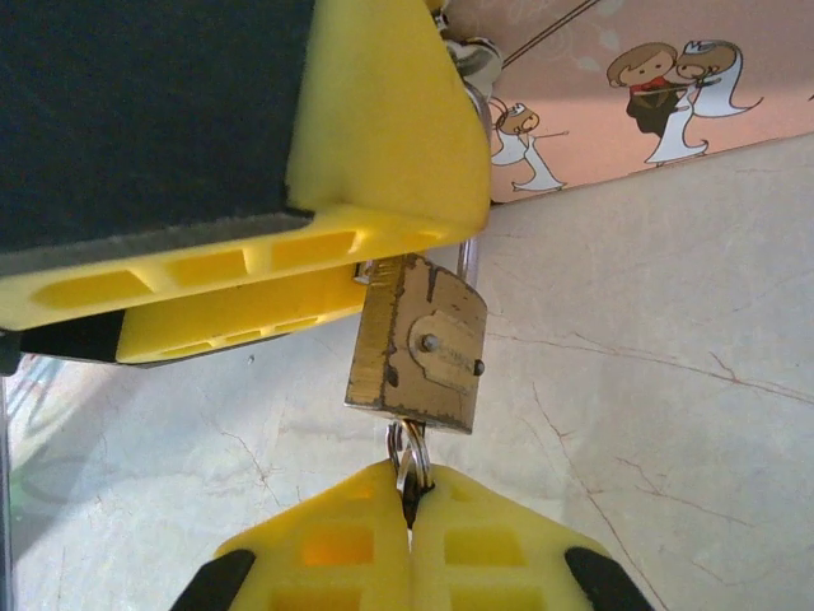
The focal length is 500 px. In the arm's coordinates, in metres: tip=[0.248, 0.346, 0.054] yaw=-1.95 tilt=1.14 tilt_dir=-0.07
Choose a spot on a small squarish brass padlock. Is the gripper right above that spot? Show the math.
Small squarish brass padlock: pixel (419, 345)
Where the gripper would land: (504, 528)
Offset right in the image ≈ 0.015 m, ignoring height (the point only appears left of the landing spot because of the viewpoint)
Offset up in the image ≈ 0.018 m
Image right, in the arm's axes = (cos(yaw), sin(yaw)) = (cos(-1.95), sin(-1.95)) = (-0.370, -0.929)
Image up, in the arm's axes = (-sin(yaw), cos(yaw)) = (0.929, -0.370)
Move = offset right * image right + offset up * image up = 0.015 * (-0.370, -0.929) + 0.018 * (0.929, -0.370) = (0.011, -0.021) m
Target = tip + move = (0.248, 0.346) + (0.011, -0.021) = (0.259, 0.325) m
Length of the move = sqrt(0.011^2 + (-0.021)^2) = 0.024 m
Lined up (within 0.02 m)? 0.024 >= 0.02, so no
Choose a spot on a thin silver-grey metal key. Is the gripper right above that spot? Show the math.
Thin silver-grey metal key: pixel (407, 456)
Where the gripper would land: (504, 528)
Offset right in the image ≈ 0.006 m, ignoring height (the point only appears left of the landing spot because of the viewpoint)
Offset up in the image ≈ 0.004 m
Image right, in the arm's axes = (cos(yaw), sin(yaw)) = (cos(-1.95), sin(-1.95)) = (-0.370, -0.929)
Image up, in the arm's axes = (-sin(yaw), cos(yaw)) = (0.929, -0.370)
Move = offset right * image right + offset up * image up = 0.006 * (-0.370, -0.929) + 0.004 * (0.929, -0.370) = (0.001, -0.007) m
Target = tip + move = (0.248, 0.346) + (0.001, -0.007) = (0.249, 0.339) m
Length of the move = sqrt(0.001^2 + (-0.007)^2) = 0.007 m
Lined up (within 0.02 m)? 0.007 < 0.02, so yes
